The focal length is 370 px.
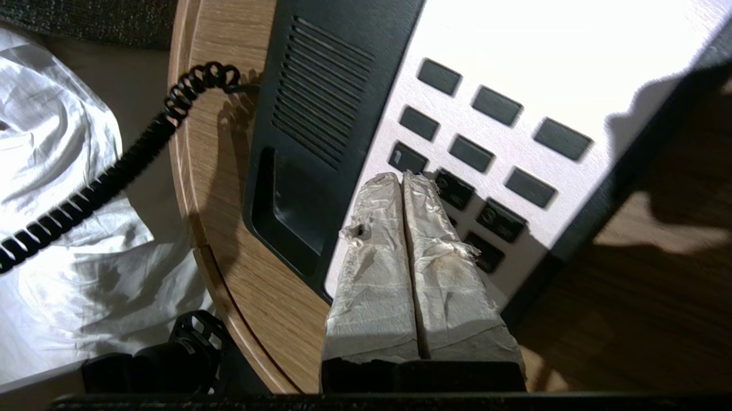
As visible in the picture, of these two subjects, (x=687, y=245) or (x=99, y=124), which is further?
(x=99, y=124)

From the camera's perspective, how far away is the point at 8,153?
1.518 feet

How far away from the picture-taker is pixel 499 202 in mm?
122

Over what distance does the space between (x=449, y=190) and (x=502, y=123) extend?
0.029 m

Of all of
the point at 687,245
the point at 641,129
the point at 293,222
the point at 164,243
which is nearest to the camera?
the point at 641,129

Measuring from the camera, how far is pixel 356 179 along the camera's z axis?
155 millimetres

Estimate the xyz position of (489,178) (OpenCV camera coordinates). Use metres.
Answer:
(0.040, -0.009, 0.121)

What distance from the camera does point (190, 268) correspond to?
701 mm

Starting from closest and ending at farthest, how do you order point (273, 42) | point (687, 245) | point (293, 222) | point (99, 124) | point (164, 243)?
point (687, 245) → point (273, 42) → point (293, 222) → point (99, 124) → point (164, 243)

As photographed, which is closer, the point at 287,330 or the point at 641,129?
the point at 641,129

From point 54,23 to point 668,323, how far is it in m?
0.596

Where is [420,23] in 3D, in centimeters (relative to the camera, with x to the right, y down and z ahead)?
(1.7, -5.9, 11.9)

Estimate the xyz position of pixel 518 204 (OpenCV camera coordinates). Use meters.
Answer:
(0.049, 0.000, 0.118)

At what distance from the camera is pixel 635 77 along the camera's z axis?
8.9cm

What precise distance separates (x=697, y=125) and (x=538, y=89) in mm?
58

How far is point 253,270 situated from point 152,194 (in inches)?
16.20

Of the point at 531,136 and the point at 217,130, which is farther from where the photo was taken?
the point at 217,130

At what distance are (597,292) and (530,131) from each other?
0.255ft

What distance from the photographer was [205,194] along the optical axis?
11.03 inches

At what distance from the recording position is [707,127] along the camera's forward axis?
114mm

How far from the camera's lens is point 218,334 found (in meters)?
0.553

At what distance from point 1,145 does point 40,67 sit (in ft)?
0.428

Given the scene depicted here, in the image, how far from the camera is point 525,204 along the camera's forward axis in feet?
0.383
